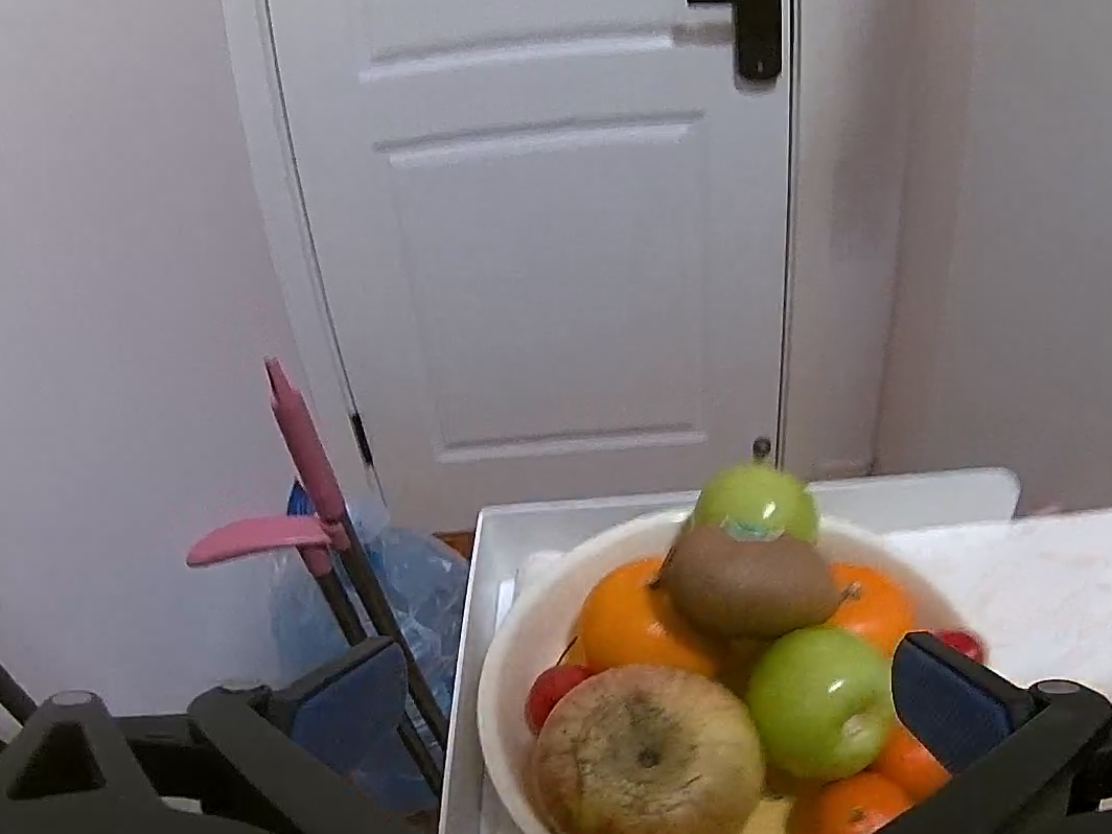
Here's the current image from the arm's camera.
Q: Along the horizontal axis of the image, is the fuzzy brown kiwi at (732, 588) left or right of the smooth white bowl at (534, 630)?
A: Right.
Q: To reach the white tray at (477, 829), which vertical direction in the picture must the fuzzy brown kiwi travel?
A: Down.
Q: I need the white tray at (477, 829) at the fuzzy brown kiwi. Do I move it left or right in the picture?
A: Right.
